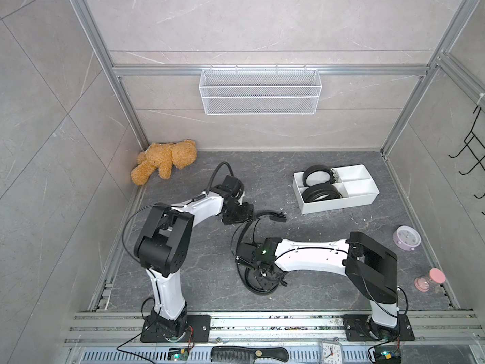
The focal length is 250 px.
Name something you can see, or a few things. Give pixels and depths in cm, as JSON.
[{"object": "black belt with silver buckle", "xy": [314, 168], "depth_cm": 103.0}, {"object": "black belt with dark buckle", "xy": [315, 192], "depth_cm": 93.9}, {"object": "white wire mesh basket", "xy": [220, 95], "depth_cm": 95.6}, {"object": "brown teddy bear", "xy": [162, 156], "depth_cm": 107.8}, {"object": "small white clock", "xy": [331, 352], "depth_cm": 69.6}]
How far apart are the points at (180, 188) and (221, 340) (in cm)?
60.1
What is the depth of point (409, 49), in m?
0.896
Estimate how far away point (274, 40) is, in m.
0.864
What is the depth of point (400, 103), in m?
1.070
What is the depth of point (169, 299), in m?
0.590
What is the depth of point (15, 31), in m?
0.576
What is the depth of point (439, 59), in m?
0.891
